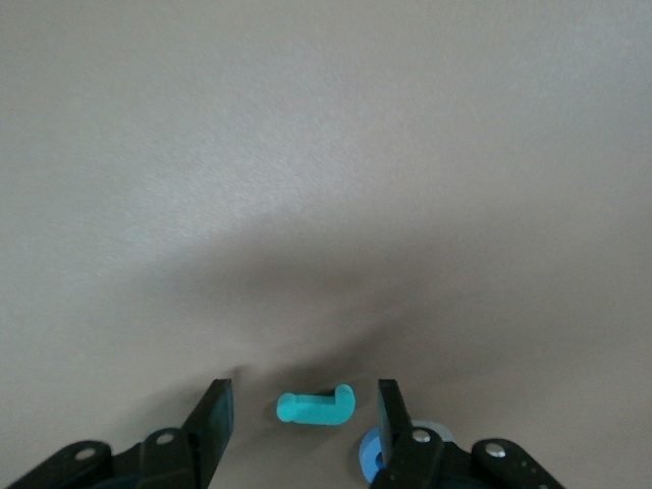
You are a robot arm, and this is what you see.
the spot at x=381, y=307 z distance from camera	17.3cm
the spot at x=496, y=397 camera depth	18.1cm
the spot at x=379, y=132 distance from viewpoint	16.9cm
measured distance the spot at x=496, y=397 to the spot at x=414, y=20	17.2cm
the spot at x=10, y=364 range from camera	15.9cm
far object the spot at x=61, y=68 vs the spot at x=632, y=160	the spot at x=632, y=160
